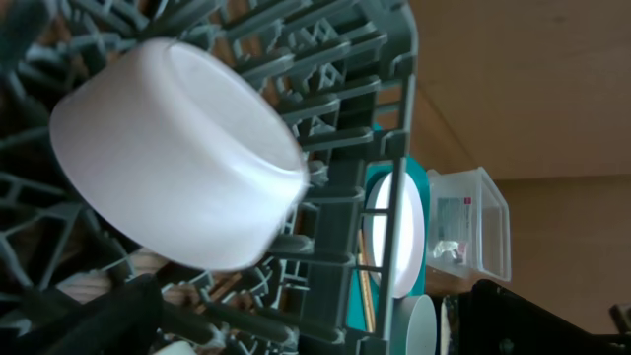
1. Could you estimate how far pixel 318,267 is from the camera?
roughly 12.1 inches
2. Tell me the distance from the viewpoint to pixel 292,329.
roughly 7.3 inches
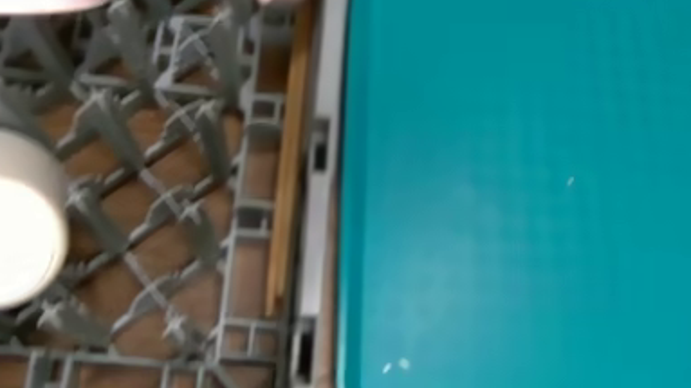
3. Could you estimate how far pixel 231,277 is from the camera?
roughly 13.3 inches
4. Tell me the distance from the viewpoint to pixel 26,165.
roughly 10.2 inches
